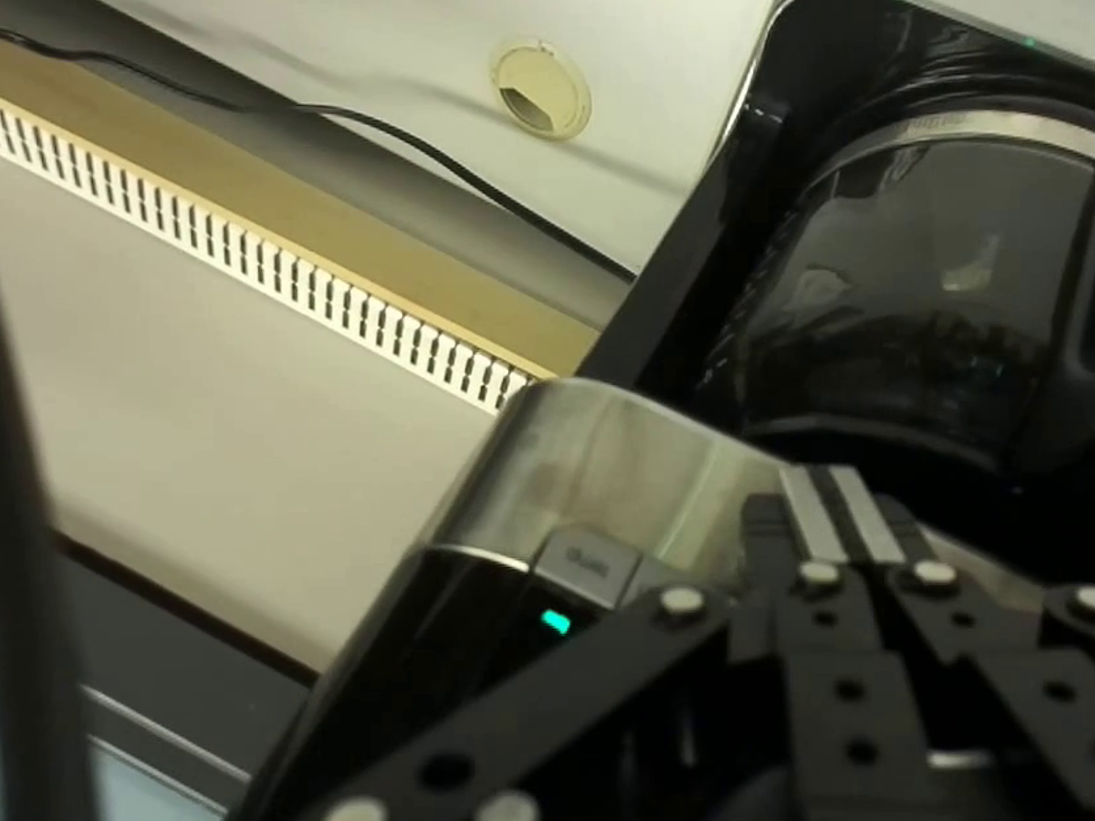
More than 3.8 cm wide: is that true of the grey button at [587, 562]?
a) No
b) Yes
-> a
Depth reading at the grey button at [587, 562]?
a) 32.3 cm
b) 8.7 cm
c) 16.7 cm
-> c
